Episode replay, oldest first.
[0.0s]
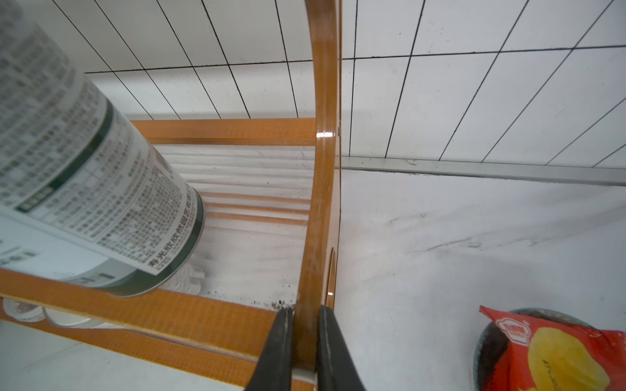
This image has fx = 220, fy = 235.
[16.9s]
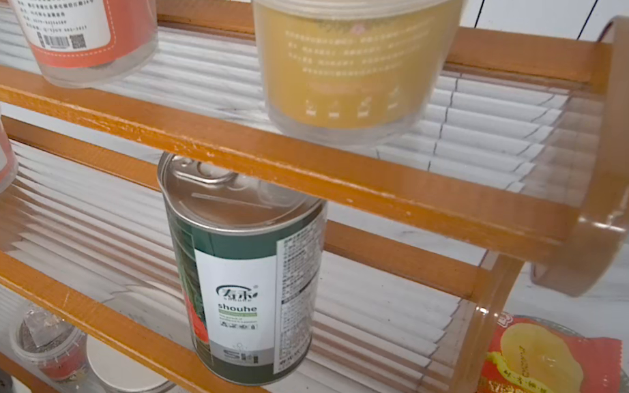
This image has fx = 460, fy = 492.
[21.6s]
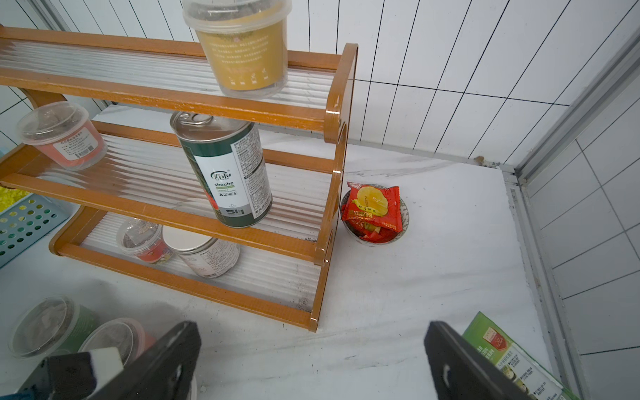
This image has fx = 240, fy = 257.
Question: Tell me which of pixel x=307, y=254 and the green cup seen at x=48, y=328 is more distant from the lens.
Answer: the green cup seen at x=48, y=328

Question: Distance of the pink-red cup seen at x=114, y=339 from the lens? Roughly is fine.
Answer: about 30 cm

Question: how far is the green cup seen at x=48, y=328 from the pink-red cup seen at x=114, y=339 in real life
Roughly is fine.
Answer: about 10 cm

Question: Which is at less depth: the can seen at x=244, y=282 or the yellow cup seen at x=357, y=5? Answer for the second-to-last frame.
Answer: the yellow cup

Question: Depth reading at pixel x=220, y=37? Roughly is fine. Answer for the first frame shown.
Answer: about 27 cm

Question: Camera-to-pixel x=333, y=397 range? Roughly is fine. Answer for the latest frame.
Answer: about 32 cm

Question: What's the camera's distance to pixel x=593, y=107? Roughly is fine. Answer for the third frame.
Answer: about 42 cm

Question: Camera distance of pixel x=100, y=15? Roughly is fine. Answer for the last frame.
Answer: about 55 cm

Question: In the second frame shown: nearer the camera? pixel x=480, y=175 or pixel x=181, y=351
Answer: pixel x=480, y=175

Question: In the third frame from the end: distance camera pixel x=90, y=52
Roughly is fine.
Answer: about 30 cm

